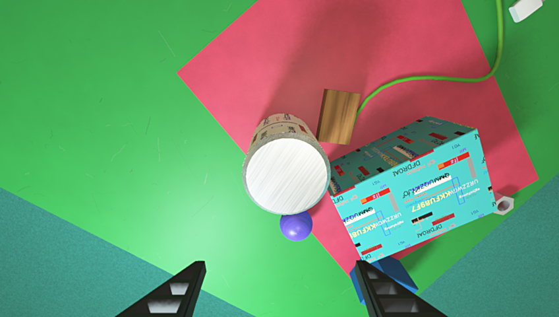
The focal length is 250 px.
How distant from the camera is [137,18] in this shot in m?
0.259

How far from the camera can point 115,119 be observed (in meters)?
0.292

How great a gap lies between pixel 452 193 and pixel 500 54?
17.0 cm

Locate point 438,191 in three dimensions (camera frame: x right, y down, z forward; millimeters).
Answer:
(157, 32, 243)

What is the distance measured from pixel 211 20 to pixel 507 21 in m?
0.321

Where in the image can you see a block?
(337, 116)

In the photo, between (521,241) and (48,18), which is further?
(521,241)

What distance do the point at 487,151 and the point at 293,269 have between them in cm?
30.6

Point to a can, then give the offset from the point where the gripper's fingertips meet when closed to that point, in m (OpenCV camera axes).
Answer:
(285,166), offset (0.004, -0.039, 0.094)

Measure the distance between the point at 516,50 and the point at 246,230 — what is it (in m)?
0.390

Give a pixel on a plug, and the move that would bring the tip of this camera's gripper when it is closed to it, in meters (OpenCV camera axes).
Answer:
[524, 8], offset (0.257, -0.202, 0.154)

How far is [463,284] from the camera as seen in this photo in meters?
1.260

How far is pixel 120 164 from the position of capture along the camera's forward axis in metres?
0.310

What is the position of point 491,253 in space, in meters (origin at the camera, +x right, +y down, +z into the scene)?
(1.034, 0.462, 1.199)

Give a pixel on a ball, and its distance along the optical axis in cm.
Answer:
(296, 226), 29.7 cm

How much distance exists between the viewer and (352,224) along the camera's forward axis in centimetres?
25.3

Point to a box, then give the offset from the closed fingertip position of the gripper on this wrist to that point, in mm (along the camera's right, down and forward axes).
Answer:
(411, 186), offset (129, -18, 137)

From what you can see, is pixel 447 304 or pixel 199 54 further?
pixel 447 304

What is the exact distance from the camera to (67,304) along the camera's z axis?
4.064 feet

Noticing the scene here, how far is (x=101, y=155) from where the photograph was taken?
1.002 feet

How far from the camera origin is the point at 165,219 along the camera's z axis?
0.336 m

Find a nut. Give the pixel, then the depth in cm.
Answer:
(503, 203), 33.4 cm

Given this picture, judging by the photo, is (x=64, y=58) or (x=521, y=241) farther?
(x=521, y=241)
